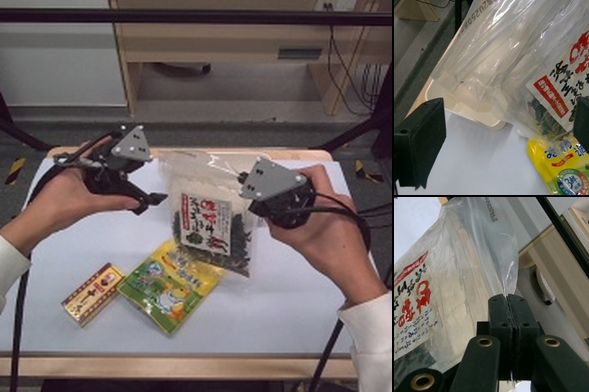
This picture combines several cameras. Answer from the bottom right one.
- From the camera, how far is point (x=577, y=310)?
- Roughly 140.1 cm.
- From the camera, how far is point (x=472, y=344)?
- Roughly 7.0 cm.
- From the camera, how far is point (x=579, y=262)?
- Roughly 101.3 cm.
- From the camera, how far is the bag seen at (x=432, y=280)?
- Roughly 17.1 cm.
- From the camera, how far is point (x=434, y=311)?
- Roughly 15.8 cm.
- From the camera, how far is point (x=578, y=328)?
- Roughly 141.5 cm.
